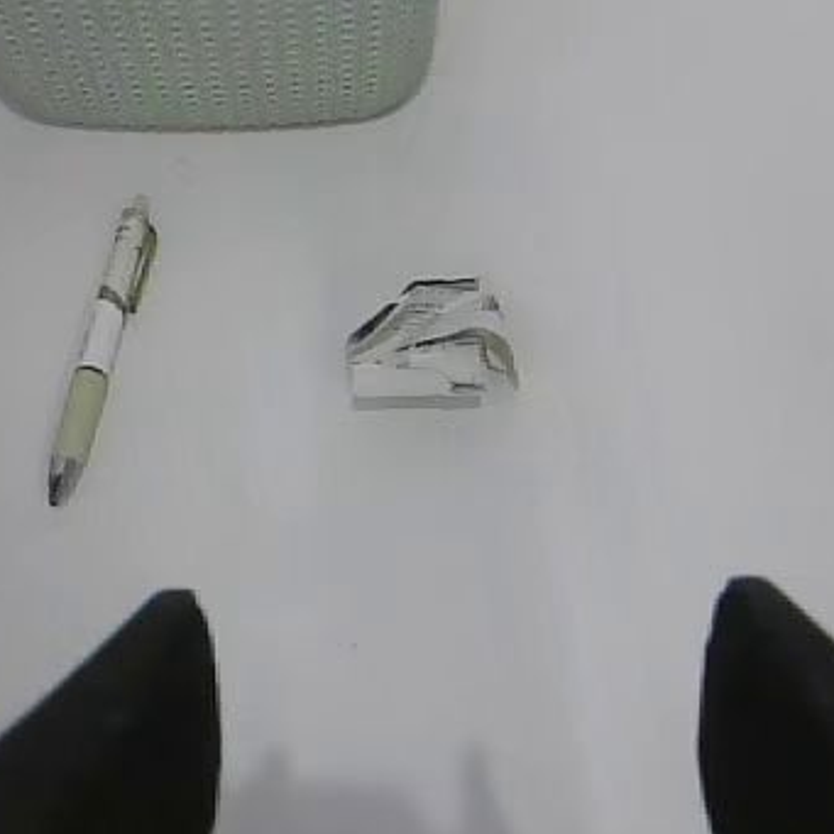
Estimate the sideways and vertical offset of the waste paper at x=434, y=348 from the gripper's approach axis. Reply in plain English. To center the waste paper at x=434, y=348 on the tool axis, the gripper moves 0.7 cm left and 8.1 cm down.
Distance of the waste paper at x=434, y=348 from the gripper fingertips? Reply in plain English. Distance from the claw tips to the waste paper at x=434, y=348 is estimated at 31.5 cm.
